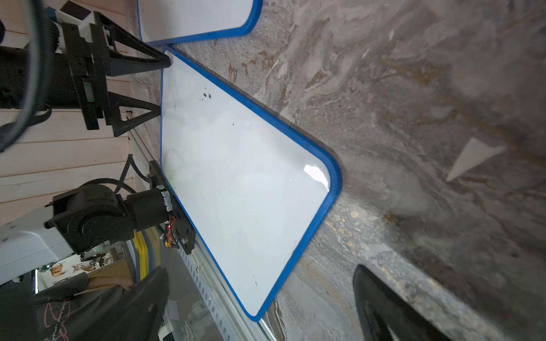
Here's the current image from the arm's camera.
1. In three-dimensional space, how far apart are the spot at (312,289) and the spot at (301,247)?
33 millimetres
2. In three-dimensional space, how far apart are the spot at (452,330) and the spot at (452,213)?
56 millimetres
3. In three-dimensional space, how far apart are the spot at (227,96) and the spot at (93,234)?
250 millimetres
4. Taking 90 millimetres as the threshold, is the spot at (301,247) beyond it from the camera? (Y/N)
Y
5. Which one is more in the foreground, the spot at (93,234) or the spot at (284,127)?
the spot at (284,127)
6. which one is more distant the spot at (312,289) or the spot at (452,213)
the spot at (312,289)
